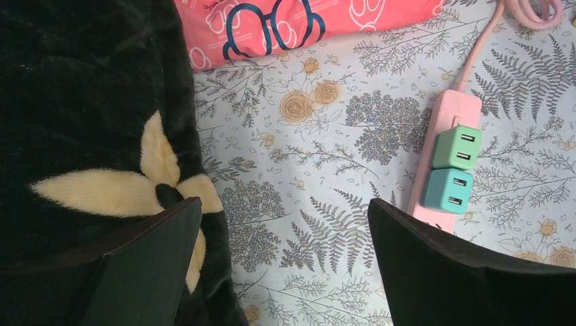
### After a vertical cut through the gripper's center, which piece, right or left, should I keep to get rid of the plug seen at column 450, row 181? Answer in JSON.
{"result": "left"}

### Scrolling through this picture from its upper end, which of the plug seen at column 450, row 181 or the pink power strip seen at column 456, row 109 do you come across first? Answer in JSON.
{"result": "the pink power strip"}

